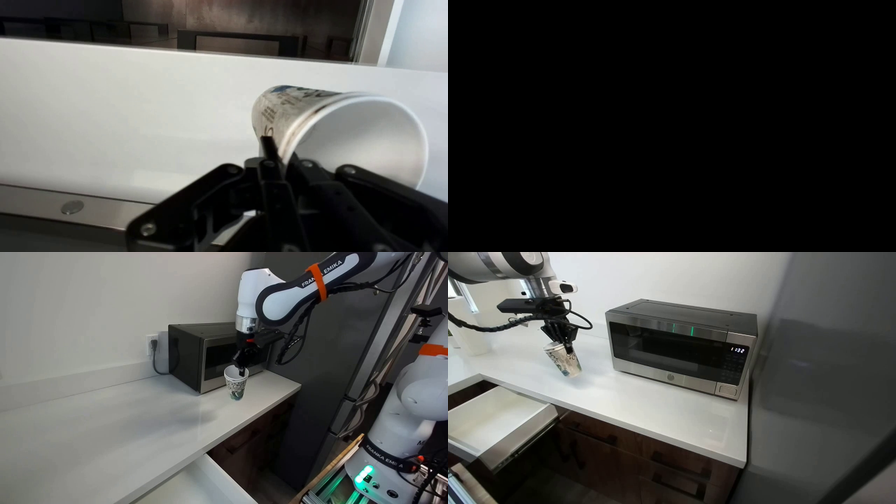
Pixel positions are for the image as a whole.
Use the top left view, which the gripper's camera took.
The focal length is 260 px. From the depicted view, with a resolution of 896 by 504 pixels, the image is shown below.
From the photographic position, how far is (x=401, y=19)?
382 millimetres

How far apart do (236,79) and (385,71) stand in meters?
0.199

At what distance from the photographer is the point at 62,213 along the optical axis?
0.421 m

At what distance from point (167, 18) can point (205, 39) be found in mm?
811

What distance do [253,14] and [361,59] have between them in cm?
79.3

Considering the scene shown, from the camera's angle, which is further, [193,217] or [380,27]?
[380,27]

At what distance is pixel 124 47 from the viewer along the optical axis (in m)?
0.393

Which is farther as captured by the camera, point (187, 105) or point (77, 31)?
point (77, 31)

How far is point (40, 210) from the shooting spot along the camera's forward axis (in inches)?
16.80

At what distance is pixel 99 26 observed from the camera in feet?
1.692

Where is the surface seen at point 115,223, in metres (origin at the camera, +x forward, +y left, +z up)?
(0.406, 0.174, -0.152)

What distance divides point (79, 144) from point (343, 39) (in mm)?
661

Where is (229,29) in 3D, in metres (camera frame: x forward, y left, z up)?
(1.167, -0.017, 0.447)

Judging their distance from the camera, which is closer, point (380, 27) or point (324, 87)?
point (324, 87)

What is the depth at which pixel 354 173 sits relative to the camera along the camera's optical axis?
118 mm

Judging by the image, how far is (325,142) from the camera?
20.7 cm

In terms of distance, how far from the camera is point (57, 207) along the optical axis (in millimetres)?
437
